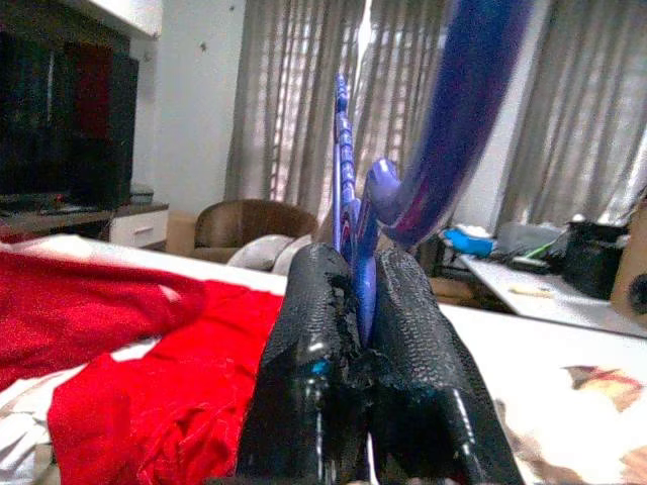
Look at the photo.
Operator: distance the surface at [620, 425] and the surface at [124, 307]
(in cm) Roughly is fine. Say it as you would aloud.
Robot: Sixty-six centimetres
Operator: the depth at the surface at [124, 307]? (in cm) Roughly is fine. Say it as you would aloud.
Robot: Fifty-five centimetres
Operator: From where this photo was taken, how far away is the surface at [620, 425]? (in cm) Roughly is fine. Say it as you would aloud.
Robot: Fifty-one centimetres
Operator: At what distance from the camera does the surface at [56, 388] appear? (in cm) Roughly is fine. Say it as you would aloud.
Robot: Forty-three centimetres
